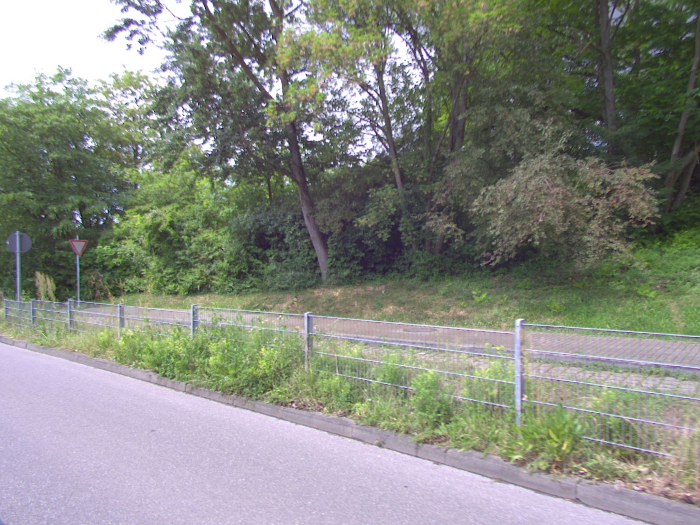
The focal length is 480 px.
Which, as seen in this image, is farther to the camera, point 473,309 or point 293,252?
point 293,252

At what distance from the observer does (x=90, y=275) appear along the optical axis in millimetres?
24386

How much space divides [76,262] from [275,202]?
419 inches

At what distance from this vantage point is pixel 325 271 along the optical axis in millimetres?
16566

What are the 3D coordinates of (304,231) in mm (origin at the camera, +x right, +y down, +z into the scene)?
(-1647, -1091, 17447)

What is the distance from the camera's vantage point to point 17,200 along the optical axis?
913 inches

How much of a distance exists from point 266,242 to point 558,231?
1352cm

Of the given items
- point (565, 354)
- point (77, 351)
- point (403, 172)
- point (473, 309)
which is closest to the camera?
point (565, 354)

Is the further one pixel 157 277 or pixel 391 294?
pixel 157 277

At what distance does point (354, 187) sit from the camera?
575 inches

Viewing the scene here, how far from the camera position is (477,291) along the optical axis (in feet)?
42.6

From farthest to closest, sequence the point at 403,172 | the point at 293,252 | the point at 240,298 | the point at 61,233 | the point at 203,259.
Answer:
the point at 61,233
the point at 203,259
the point at 240,298
the point at 293,252
the point at 403,172

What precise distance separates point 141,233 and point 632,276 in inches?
781

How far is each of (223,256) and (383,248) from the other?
7322 mm

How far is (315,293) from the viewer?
16.1 metres

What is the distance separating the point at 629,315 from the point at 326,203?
376 inches

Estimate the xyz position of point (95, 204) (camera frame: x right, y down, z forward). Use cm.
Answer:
(-1322, -290, 2540)

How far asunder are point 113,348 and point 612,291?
10.6 meters

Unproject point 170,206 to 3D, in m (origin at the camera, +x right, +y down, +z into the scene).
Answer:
(-8.09, -2.45, 21.99)

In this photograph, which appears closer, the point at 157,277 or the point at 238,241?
the point at 238,241

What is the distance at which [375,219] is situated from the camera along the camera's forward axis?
46.3ft

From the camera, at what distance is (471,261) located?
1503cm

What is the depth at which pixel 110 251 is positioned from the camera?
24.6 metres
